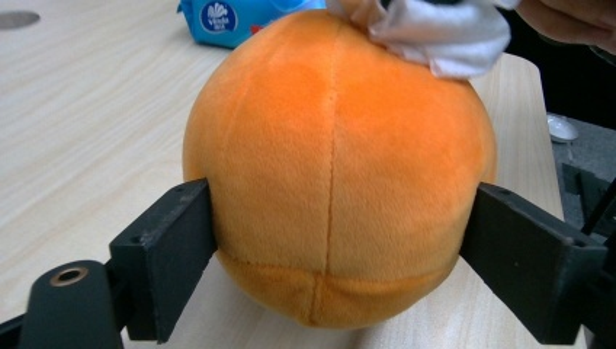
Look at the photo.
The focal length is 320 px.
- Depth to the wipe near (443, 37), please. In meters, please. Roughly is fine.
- Looks like 0.09 meters.
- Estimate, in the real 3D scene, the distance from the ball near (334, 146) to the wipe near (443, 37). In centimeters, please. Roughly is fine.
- 5 centimeters or so.
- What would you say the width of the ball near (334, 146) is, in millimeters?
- 80 millimeters wide.
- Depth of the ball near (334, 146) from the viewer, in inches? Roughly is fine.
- 3 inches, roughly.
